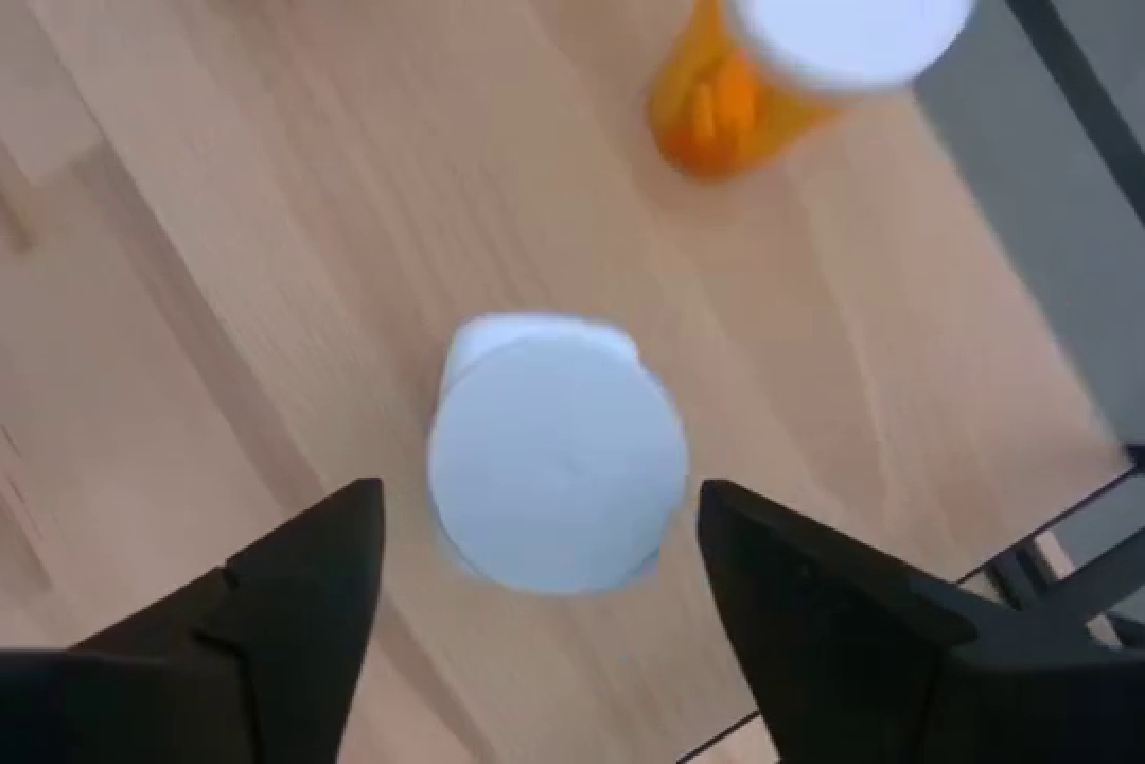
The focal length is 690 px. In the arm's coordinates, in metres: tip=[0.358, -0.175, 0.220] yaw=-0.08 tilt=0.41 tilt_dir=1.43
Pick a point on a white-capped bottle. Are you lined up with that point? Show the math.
White-capped bottle: pixel (554, 450)
Going straight down, the gripper lands at: (553, 505)
Error right in the image ≈ -0.001 m
Error up in the image ≈ 0.009 m
Image right, in the arm's axes = (cos(yaw), sin(yaw)) = (cos(-0.08), sin(-0.08)) = (0.997, -0.080)
Image up, in the arm's axes = (-sin(yaw), cos(yaw)) = (0.080, 0.997)
Move = error right × image right + error up × image up = -0.001 × (0.997, -0.080) + 0.009 × (0.080, 0.997) = (0.000, 0.009) m
New position = tip + move = (0.358, -0.175) + (0.000, 0.009) = (0.358, -0.166) m
Length of the move = √(0.000² + 0.009²) = 0.009 m
Lined up (within 0.02 m)? 0.009 < 0.02, so yes
